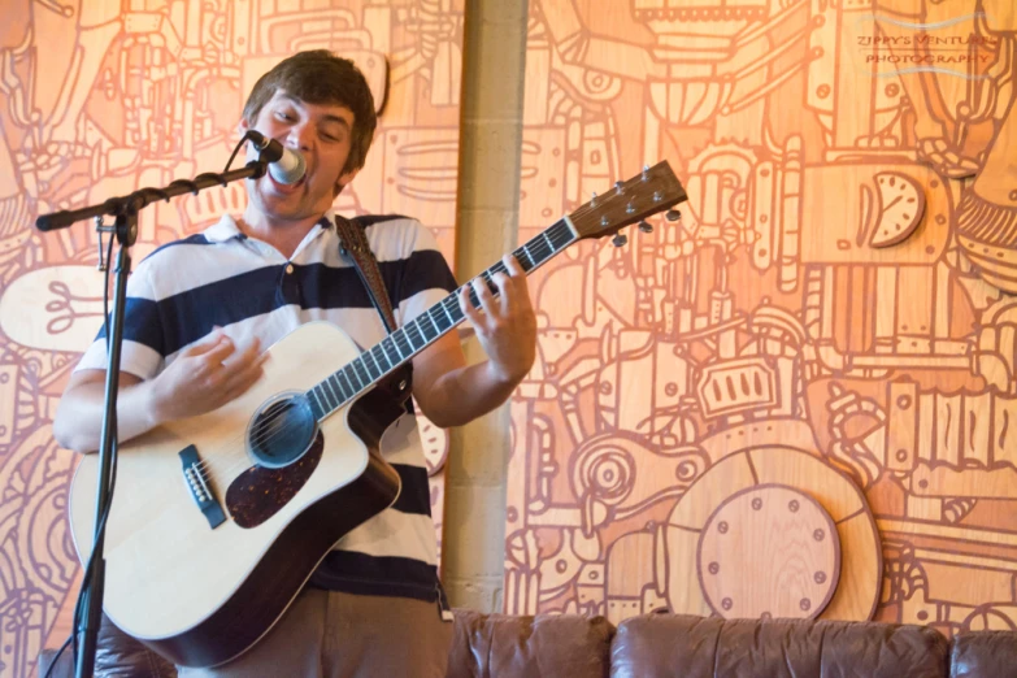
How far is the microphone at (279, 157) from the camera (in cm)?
391.4
